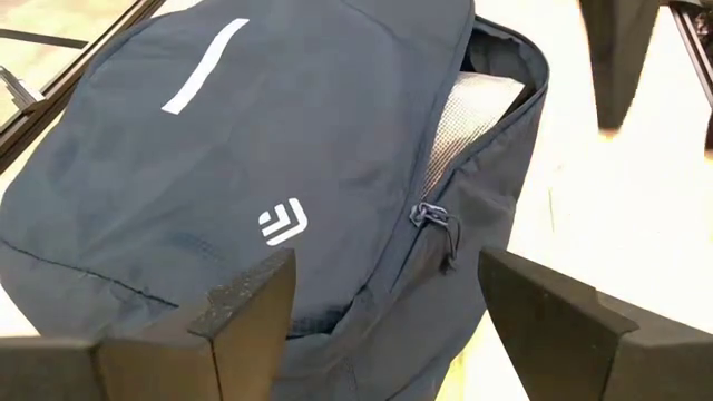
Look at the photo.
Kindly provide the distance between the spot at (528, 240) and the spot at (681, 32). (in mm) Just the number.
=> 423
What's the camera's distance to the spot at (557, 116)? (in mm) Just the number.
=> 402
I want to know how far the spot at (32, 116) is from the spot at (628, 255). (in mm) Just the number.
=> 608
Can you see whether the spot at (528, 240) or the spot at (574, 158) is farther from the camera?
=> spot at (574, 158)
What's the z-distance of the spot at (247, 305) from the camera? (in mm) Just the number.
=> 69
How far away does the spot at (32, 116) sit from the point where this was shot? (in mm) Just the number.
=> 385
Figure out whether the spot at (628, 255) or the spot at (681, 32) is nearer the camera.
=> spot at (628, 255)
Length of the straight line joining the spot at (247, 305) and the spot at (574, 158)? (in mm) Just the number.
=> 393
